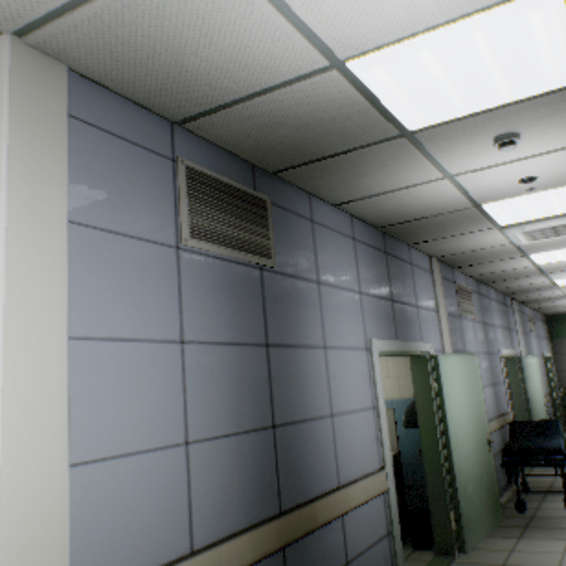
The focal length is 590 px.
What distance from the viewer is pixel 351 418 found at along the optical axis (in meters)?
4.58

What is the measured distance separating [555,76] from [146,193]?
2.20 m

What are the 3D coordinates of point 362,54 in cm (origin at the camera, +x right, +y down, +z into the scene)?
(37, -106, 266)

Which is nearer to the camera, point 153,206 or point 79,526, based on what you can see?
point 79,526

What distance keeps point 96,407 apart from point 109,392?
0.09m

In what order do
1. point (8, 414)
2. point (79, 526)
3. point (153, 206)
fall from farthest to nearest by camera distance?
point (153, 206), point (79, 526), point (8, 414)

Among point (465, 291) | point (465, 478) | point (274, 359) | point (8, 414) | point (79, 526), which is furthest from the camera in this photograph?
point (465, 291)

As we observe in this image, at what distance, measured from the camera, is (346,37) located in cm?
250

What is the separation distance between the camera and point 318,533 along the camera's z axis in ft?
12.7

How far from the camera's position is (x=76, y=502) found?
2.31m

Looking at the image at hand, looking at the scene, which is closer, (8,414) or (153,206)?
(8,414)

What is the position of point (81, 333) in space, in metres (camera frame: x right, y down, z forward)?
(-0.82, 0.20, 2.45)

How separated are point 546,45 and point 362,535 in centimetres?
349

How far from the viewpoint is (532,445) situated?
7.92m

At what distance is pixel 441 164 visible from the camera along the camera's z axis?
13.6ft

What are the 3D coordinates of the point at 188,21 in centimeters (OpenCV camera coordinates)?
(-38, -105, 230)

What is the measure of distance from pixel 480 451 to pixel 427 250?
248 cm

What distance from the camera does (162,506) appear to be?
2699mm

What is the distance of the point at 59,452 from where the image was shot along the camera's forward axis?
87.9 inches

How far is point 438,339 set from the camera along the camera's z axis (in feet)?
23.2

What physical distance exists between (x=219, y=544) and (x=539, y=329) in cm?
1490

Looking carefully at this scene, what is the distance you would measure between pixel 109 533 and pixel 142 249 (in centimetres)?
124

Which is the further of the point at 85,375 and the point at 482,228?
the point at 482,228
